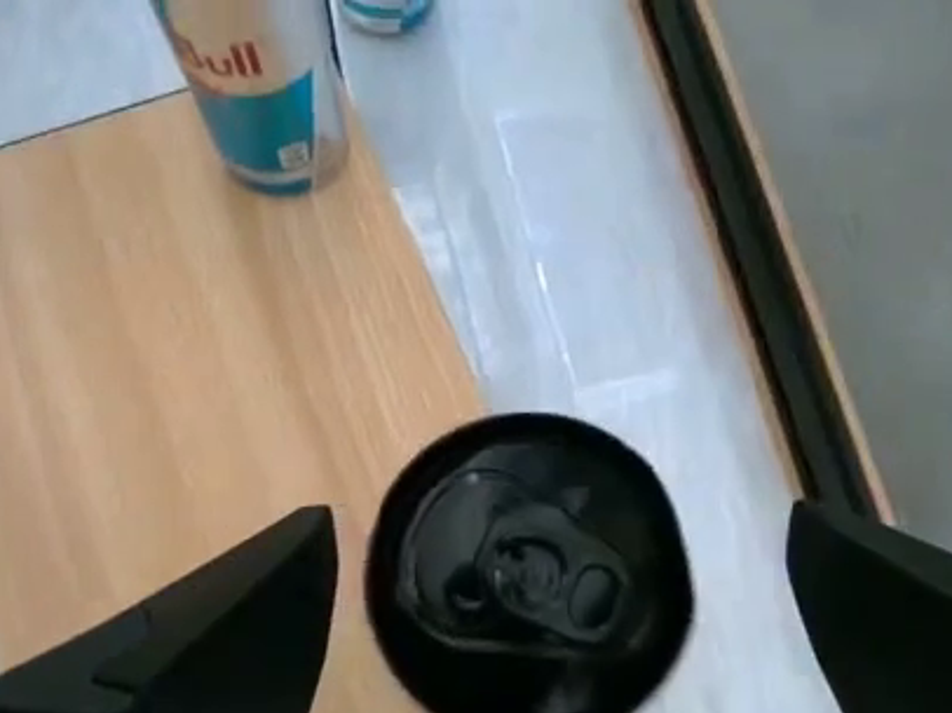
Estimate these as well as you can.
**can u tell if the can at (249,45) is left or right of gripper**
left

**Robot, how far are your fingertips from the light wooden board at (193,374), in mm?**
223 mm

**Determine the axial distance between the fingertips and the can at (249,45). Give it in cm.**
15.9 cm

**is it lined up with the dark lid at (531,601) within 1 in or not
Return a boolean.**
true

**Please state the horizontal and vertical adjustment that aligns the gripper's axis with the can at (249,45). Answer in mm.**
left: 82 mm, up: 82 mm

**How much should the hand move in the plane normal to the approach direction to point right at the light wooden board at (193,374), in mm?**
left: 123 mm, down: 29 mm

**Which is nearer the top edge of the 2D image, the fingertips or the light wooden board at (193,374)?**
the light wooden board at (193,374)

